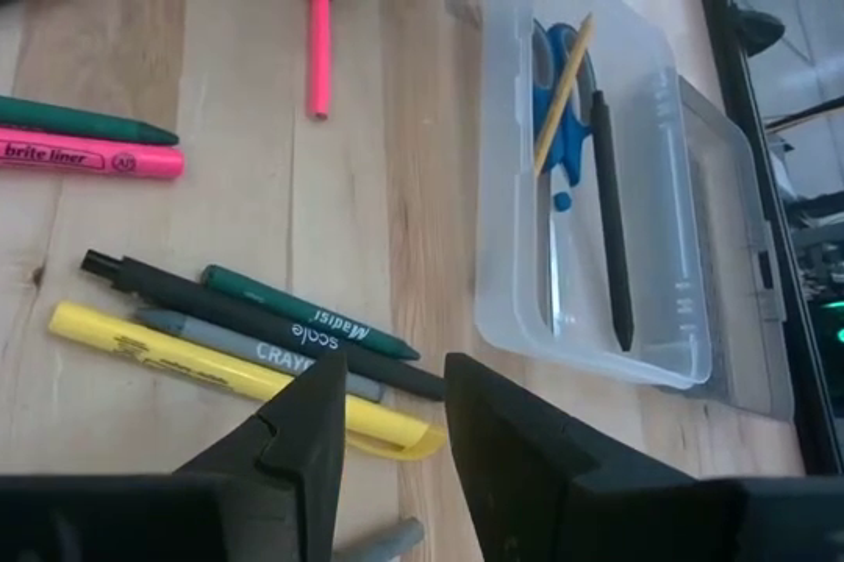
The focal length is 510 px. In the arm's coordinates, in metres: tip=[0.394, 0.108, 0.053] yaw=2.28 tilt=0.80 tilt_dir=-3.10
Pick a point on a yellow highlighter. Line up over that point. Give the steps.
Yellow highlighter: at (207, 367)
Spot straight below the gripper: (267, 383)
Offset right in the picture ≈ -0.022 m
Offset up in the picture ≈ 0.003 m
Picture right, in the arm's axes = (cos(yaw), sin(yaw)) = (cos(2.28), sin(2.28)) = (-0.651, 0.759)
Picture up, in the arm's axes = (-sin(yaw), cos(yaw)) = (-0.759, -0.651)
Move = offset right × picture right + offset up × picture up = -0.022 × (-0.651, 0.759) + 0.003 × (-0.759, -0.651) = (0.012, -0.019) m
Target = tip + move = (0.394, 0.108) + (0.012, -0.019) = (0.406, 0.089) m
Length of the move = √(0.012² + (-0.019)²) = 0.022 m
Already lined up (within 0.02 m)? 0.022 ≥ 0.02, so no
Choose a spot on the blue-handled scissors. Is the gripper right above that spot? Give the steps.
Blue-handled scissors: at (572, 147)
Spot straight below the gripper: (267, 383)
Offset right in the picture ≈ 0.166 m
Offset up in the picture ≈ 0.128 m
Picture right, in the arm's axes = (cos(yaw), sin(yaw)) = (cos(2.28), sin(2.28)) = (-0.651, 0.759)
Picture up, in the arm's axes = (-sin(yaw), cos(yaw)) = (-0.759, -0.651)
Move = offset right × picture right + offset up × picture up = 0.166 × (-0.651, 0.759) + 0.128 × (-0.759, -0.651) = (-0.205, 0.043) m
Target = tip + move = (0.394, 0.108) + (-0.205, 0.043) = (0.189, 0.151) m
Length of the move = √((-0.205)² + 0.043²) = 0.209 m
Lined up (within 0.02 m)? 0.209 ≥ 0.02, so no
